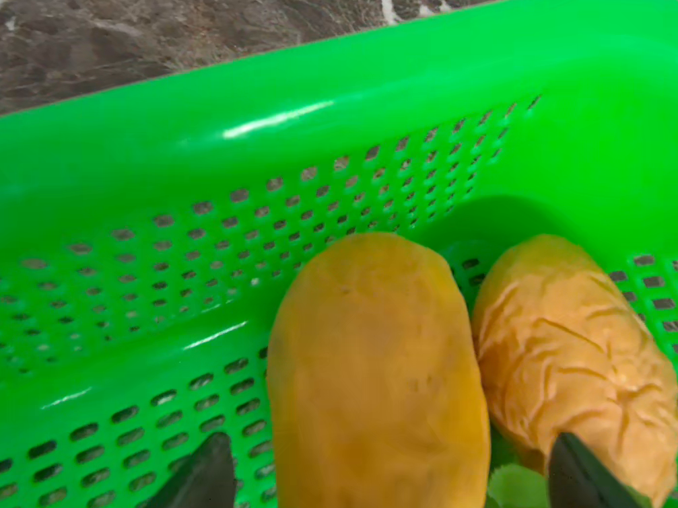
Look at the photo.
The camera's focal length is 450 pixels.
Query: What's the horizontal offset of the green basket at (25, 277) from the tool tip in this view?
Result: From here, 6.8 cm left.
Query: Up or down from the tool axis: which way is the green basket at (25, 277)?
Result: Move up.
